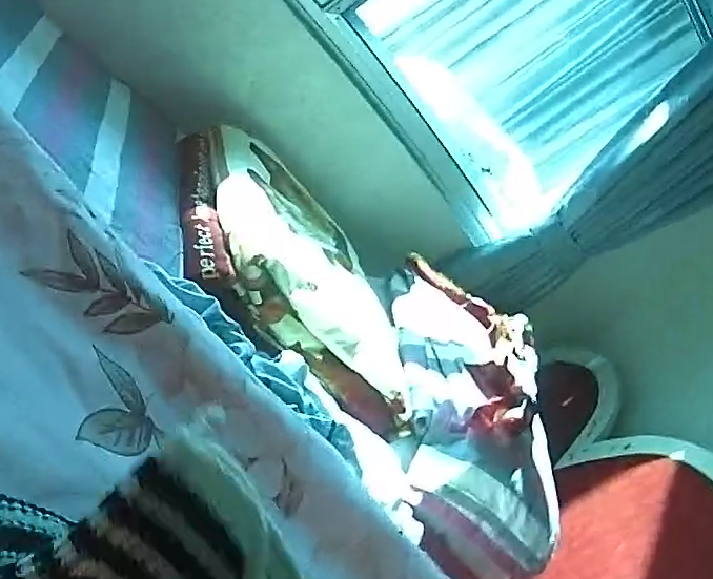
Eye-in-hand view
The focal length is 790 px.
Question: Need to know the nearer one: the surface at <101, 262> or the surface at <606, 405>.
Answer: The surface at <101, 262>.

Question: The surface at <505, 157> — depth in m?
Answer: Around 2.21 m.

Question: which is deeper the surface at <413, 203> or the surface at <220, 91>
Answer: The surface at <413, 203>.

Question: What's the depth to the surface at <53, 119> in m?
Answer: Around 1.16 m.

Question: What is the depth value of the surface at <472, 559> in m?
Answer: Around 1.49 m.

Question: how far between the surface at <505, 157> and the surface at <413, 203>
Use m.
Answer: Around 0.41 m.

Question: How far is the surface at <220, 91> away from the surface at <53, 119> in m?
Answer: Around 0.58 m.

